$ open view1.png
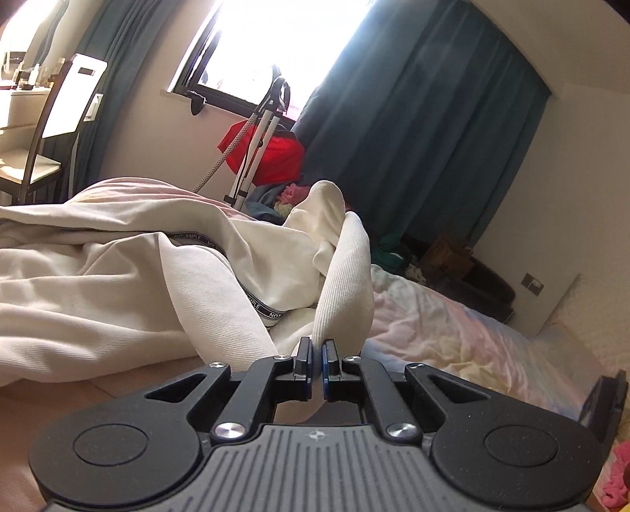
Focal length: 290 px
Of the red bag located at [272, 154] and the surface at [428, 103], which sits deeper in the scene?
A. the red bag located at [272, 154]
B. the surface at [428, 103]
B
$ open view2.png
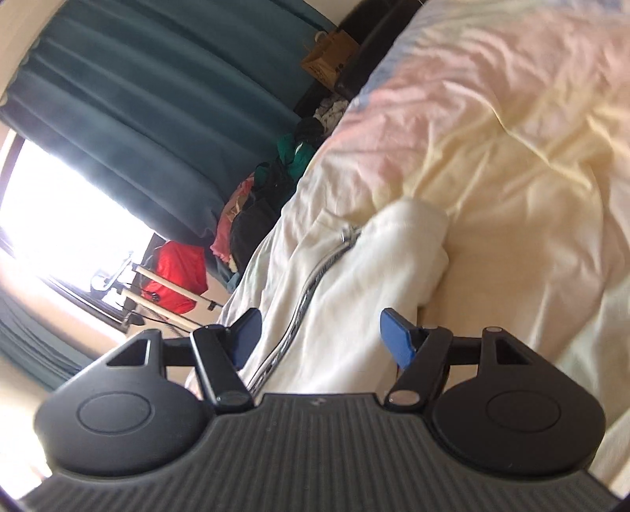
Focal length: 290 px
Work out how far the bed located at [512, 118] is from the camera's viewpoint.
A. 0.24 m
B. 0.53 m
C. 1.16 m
A
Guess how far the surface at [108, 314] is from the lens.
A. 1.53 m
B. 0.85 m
A
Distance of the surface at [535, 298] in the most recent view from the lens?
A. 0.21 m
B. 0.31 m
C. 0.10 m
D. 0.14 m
D
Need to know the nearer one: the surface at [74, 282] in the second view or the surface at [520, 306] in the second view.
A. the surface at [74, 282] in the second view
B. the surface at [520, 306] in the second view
B
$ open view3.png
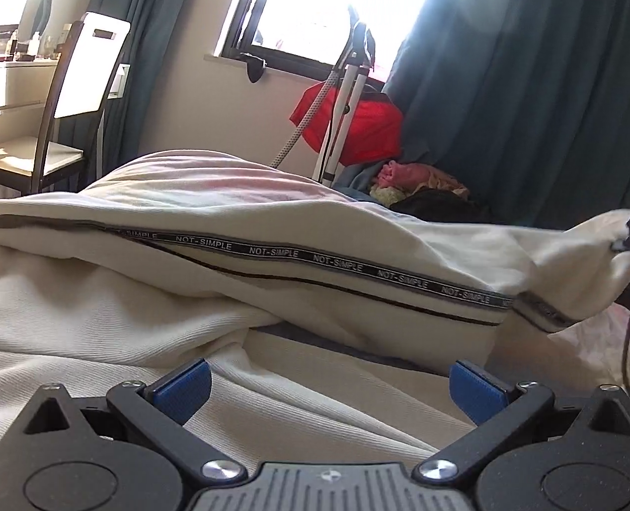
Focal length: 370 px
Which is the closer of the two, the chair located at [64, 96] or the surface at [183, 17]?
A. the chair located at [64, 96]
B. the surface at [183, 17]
A
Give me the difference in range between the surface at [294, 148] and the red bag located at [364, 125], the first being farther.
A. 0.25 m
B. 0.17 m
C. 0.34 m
C
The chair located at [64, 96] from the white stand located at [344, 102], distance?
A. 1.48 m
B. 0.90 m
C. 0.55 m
B
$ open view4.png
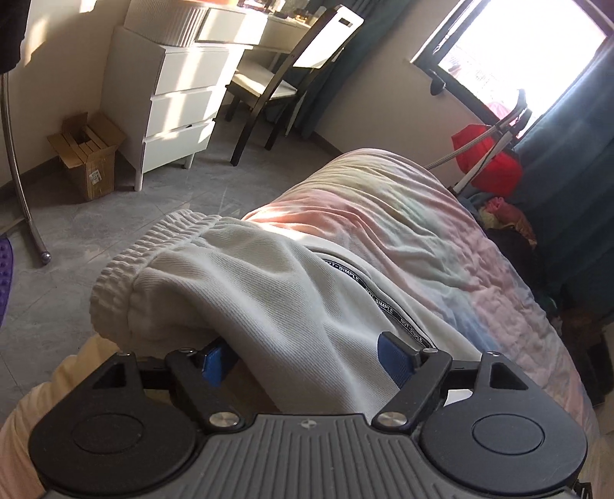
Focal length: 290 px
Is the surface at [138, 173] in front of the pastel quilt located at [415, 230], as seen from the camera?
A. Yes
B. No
B
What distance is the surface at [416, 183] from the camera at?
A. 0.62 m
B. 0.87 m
A
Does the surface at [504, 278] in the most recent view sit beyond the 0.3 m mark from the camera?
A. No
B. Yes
B
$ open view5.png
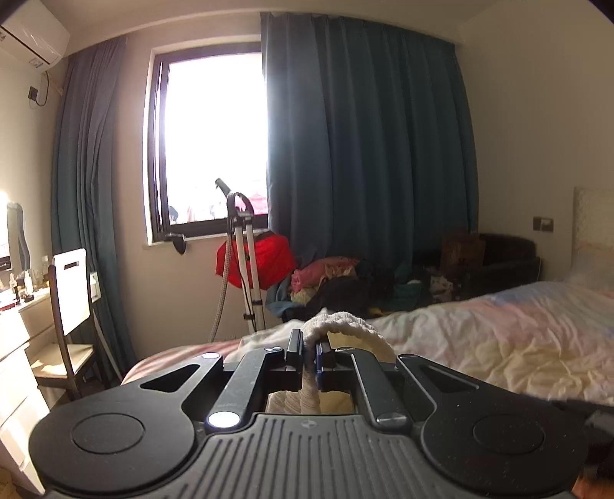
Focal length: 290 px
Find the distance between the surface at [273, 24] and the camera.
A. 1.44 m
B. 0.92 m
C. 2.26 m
A
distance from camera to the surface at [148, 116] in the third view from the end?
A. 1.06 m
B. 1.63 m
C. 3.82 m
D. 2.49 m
B
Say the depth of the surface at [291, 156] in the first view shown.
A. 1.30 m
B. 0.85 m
A
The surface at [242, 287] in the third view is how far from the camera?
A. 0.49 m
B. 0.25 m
B
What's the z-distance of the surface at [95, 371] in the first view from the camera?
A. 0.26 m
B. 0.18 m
B
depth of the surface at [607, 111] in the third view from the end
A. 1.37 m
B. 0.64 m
A
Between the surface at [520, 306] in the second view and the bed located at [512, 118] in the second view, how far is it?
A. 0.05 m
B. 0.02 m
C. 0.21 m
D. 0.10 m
C
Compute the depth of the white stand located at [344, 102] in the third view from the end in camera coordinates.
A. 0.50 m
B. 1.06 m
B
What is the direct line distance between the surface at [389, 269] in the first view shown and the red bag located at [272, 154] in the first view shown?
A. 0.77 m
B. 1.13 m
A
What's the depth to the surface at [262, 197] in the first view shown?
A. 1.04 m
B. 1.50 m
B
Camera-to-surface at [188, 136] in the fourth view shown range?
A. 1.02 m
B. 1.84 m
A
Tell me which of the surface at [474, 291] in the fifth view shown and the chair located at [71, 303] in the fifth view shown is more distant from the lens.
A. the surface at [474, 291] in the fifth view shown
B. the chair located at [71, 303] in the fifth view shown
A
